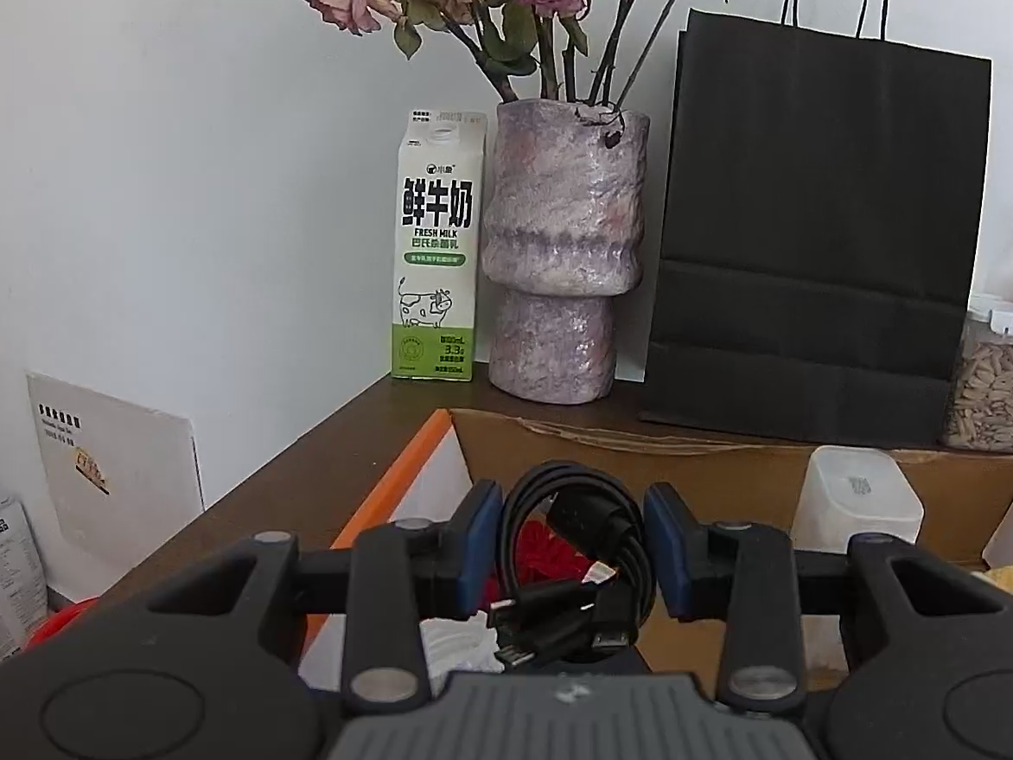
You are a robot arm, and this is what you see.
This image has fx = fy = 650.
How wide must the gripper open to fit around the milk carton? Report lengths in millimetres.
70
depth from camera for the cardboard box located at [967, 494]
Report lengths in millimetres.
302
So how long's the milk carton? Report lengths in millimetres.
236
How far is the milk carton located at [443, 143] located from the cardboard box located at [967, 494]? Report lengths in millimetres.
465
